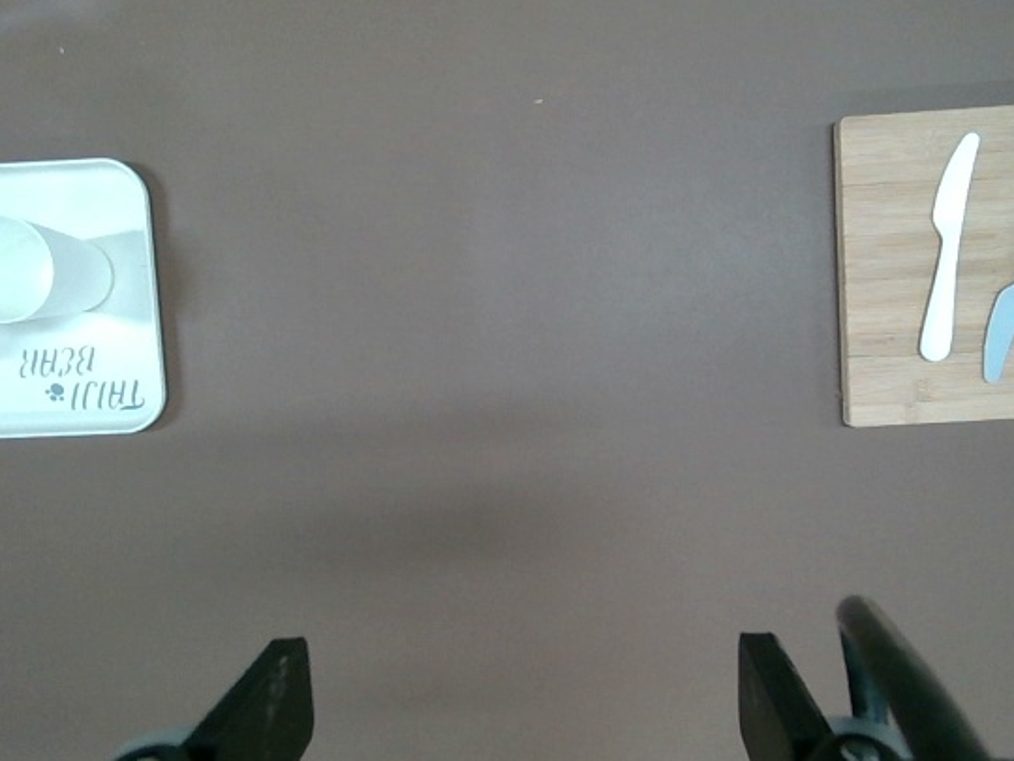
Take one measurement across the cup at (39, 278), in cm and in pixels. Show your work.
Physical size: about 6.5 cm
Edge pixels: (39, 226), (39, 318)
Size in pixels = 318 - 226 = 92 px
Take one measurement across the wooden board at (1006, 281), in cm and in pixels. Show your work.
Physical size: about 23.5 cm
Edge pixels: (998, 107), (1013, 415)
Size in pixels = sqrt((1013 - 998)^2 + (415 - 107)^2) = 308 px
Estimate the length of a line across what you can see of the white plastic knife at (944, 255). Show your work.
Physical size: about 16.9 cm
Edge pixels: (930, 360), (961, 138)
Size in pixels = sqrt((961 - 930)^2 + (360 - 138)^2) = 224 px
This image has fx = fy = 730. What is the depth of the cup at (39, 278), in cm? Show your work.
Depth = focal length * physical size / size in pixels = 730 * 6.5 / 92 = 51.6 cm
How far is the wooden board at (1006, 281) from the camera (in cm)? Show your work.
Depth = focal length * physical size / size in pixels = 730 * 23.5 / 308 = 55.7 cm
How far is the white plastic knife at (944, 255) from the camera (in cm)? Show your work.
Depth = focal length * physical size / size in pixels = 730 * 16.9 / 224 = 55.1 cm
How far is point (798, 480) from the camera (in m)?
0.585
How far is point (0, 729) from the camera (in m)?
0.624
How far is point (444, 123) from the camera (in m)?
0.571
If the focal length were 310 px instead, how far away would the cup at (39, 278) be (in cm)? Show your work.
Depth = focal length * physical size / size in pixels = 310 * 6.5 / 92 = 21.9 cm
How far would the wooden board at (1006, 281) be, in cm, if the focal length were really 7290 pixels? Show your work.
Depth = focal length * physical size / size in pixels = 7290 * 23.5 / 308 = 556.2 cm
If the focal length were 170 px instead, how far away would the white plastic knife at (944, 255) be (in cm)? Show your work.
Depth = focal length * physical size / size in pixels = 170 * 16.9 / 224 = 12.8 cm
